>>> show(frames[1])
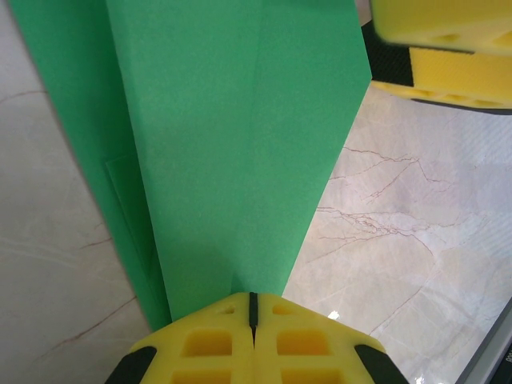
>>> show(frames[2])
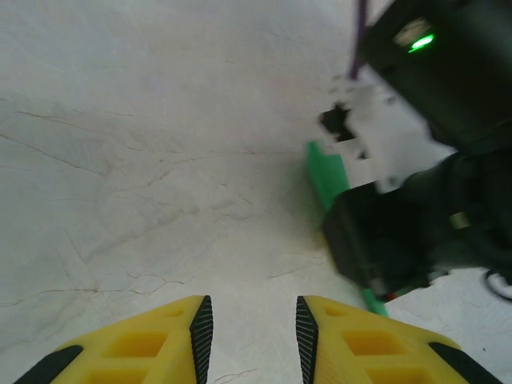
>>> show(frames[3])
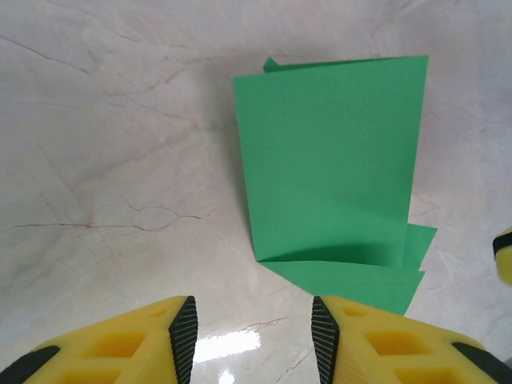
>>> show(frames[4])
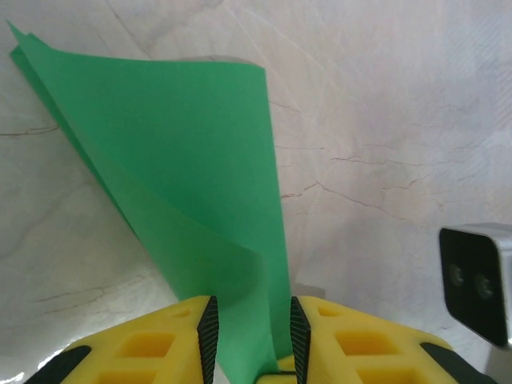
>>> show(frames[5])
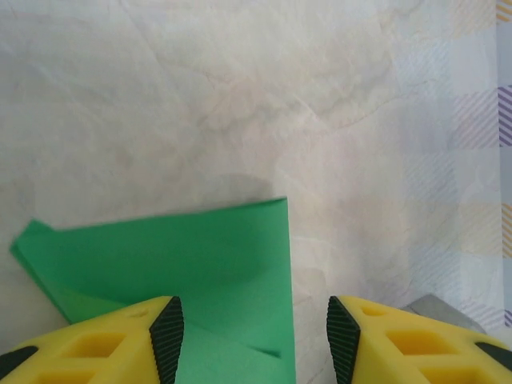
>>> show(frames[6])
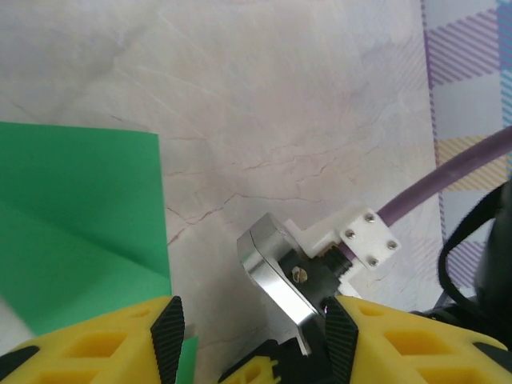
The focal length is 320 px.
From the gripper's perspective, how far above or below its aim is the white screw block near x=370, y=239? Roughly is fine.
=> 8 mm up
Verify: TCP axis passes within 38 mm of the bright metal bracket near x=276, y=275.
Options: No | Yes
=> Yes
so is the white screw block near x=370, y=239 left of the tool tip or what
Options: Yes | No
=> No
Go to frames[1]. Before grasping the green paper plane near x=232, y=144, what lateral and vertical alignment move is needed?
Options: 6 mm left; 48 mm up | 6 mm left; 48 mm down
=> 6 mm left; 48 mm up
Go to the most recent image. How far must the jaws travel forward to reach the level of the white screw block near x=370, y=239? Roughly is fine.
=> 26 mm
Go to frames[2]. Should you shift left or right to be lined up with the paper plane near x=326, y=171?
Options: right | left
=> right
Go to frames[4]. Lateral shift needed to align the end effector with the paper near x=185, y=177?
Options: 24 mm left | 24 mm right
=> 24 mm left
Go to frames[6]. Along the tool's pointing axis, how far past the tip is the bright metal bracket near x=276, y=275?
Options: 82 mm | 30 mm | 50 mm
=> 30 mm
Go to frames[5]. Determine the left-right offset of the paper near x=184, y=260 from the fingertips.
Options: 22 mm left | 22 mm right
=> 22 mm left
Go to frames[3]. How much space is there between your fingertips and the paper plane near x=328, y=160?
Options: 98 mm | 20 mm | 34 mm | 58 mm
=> 98 mm
